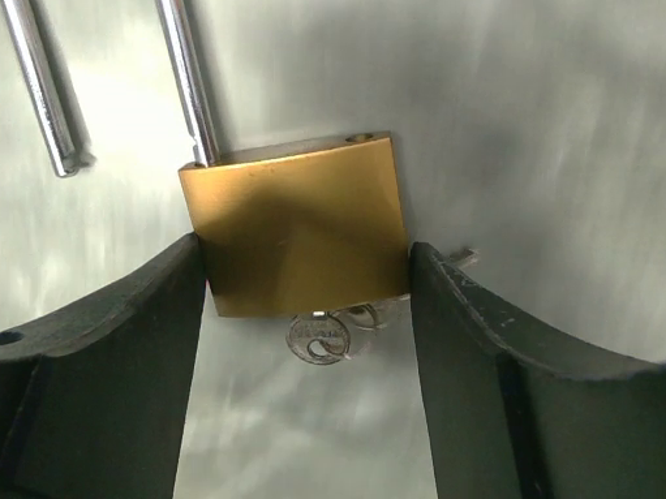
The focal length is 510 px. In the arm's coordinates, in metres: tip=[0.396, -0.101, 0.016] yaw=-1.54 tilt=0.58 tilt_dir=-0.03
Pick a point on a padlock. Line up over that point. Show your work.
Padlock: at (299, 224)
Spot straight below the gripper: (313, 250)
Error right in the image ~ -0.005 m
Error up in the image ~ 0.010 m
Image right, in the arm's axes = (cos(yaw), sin(yaw)) = (cos(-1.54), sin(-1.54)) = (0.031, -1.000)
Image up, in the arm's axes = (-sin(yaw), cos(yaw)) = (1.000, 0.031)
Move = error right * image right + error up * image up = -0.005 * (0.031, -1.000) + 0.010 * (1.000, 0.031) = (0.010, 0.005) m
New position = tip + move = (0.396, -0.101) + (0.010, 0.005) = (0.406, -0.096) m
Length of the move = sqrt(0.010**2 + 0.005**2) = 0.011 m
Lined up before moving (within 0.02 m)? 0.011 < 0.02, so yes
